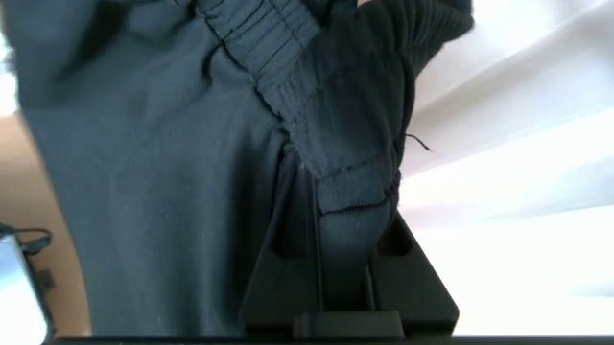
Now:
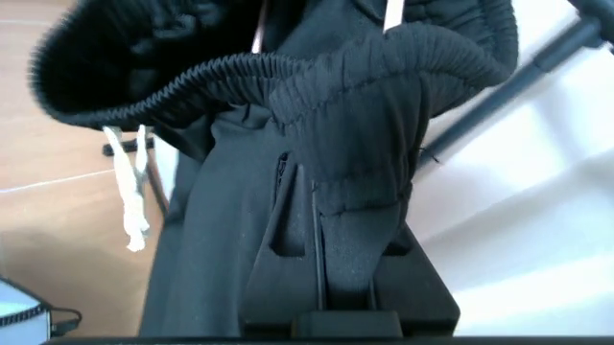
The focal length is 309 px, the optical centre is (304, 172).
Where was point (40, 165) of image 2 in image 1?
out of view
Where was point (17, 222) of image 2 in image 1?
out of view
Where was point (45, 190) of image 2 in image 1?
out of view
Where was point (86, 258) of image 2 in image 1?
[40, 175]
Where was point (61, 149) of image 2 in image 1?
out of view
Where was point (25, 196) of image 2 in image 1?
out of view
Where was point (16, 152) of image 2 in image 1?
out of view
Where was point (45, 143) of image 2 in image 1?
out of view
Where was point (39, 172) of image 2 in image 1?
out of view
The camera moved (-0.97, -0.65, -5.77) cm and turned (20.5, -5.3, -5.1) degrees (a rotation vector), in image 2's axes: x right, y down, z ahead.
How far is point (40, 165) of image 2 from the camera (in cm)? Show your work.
In image 1: out of view, so can't triangulate
Depth by eye ≈ 101.2 cm
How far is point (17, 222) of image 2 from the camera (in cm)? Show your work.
In image 1: out of view, so can't triangulate
Depth by eye ≈ 91.0 cm
